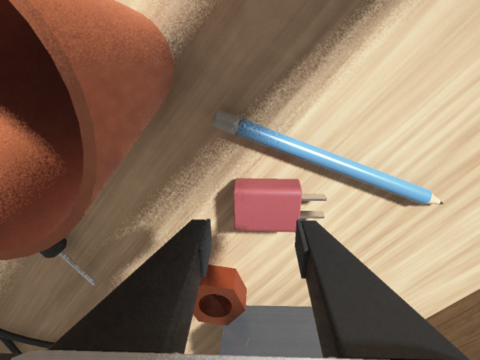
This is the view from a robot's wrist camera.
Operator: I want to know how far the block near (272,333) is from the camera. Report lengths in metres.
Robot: The depth is 0.218 m.
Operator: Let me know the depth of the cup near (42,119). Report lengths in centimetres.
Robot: 13.4 cm.
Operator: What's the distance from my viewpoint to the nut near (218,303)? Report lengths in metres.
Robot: It's about 0.231 m away.
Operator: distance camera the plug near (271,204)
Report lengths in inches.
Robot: About 6.9 in from the camera.
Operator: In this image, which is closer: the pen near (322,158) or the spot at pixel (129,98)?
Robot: Closer: the spot at pixel (129,98)
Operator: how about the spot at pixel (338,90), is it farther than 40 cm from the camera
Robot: no
